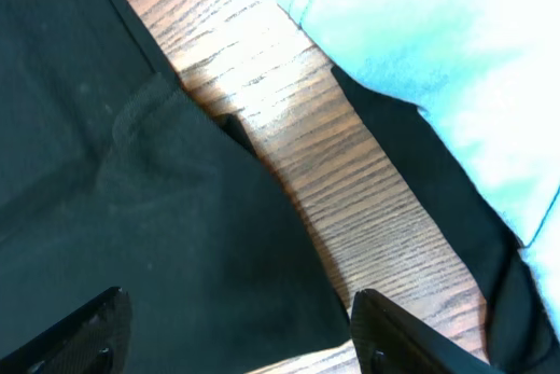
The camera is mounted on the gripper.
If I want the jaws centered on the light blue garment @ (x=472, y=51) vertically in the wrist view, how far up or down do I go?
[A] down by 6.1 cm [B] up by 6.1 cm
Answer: B
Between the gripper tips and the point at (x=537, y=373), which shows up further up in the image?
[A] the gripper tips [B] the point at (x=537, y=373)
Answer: A
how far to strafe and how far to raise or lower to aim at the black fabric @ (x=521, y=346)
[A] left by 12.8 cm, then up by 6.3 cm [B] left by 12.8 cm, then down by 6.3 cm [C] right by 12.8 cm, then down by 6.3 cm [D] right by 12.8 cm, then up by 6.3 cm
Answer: C
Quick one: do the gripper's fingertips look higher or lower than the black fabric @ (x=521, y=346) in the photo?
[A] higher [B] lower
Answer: A
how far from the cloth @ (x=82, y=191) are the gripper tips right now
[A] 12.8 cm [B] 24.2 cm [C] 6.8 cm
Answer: A
